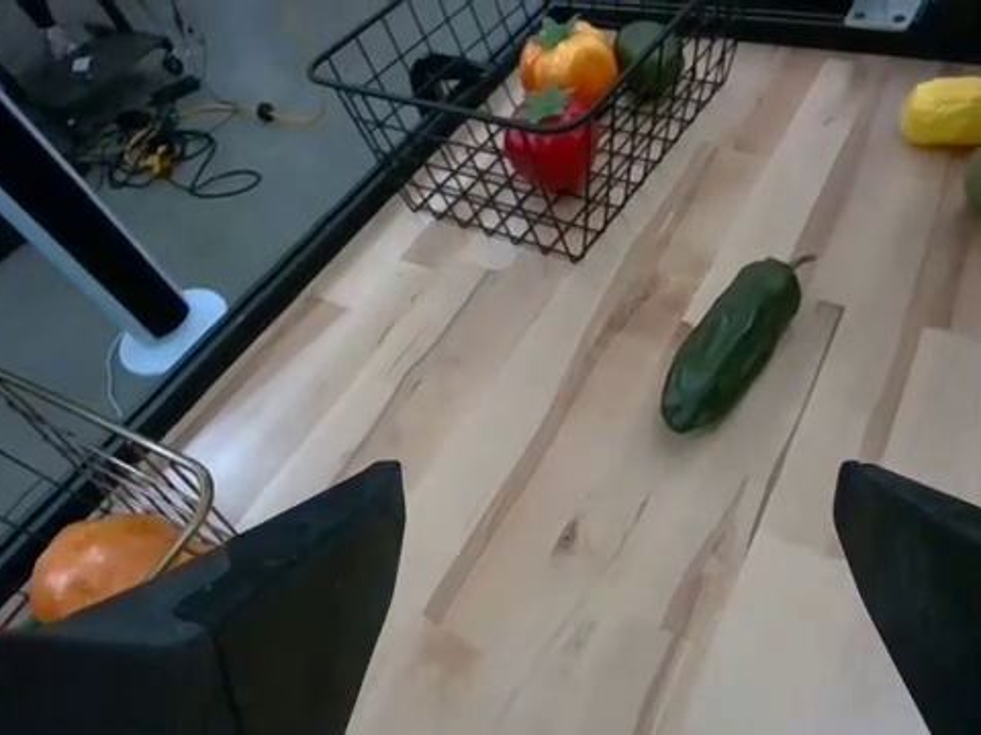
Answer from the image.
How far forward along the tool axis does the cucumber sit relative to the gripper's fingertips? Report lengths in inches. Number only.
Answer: 9.7
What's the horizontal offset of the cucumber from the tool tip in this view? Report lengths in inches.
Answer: 3.2 to the right
